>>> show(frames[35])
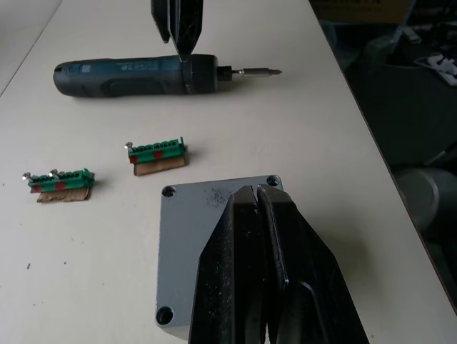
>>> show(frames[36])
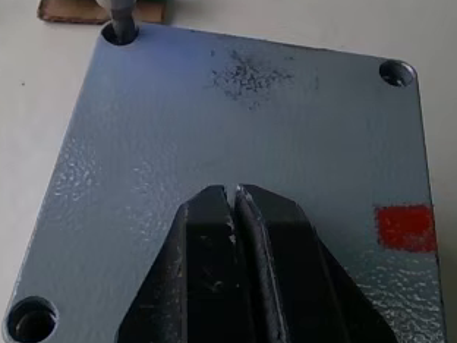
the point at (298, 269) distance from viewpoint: 73 mm
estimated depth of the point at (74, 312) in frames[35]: 182 mm
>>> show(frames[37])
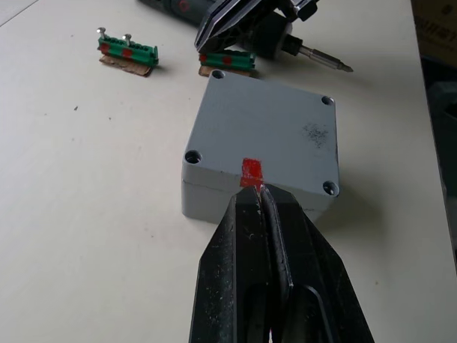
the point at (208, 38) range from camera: 233 mm
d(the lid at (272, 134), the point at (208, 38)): 123 mm
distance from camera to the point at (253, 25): 226 mm
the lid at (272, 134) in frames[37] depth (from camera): 154 mm
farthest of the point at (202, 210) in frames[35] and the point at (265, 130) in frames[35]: the point at (265, 130) in frames[35]
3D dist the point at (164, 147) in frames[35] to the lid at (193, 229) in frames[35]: 105 mm
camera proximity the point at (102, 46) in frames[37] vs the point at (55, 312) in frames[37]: the point at (55, 312) in frames[37]
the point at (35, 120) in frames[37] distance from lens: 204 mm
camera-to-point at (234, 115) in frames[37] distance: 157 mm
